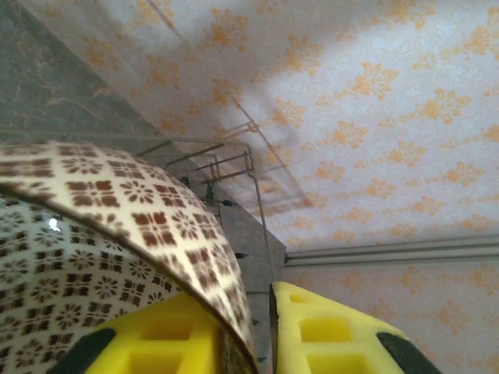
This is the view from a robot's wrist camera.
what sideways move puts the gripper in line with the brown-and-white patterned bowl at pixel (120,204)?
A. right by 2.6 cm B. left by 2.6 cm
B
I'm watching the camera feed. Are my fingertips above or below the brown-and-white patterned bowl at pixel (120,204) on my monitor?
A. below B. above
A
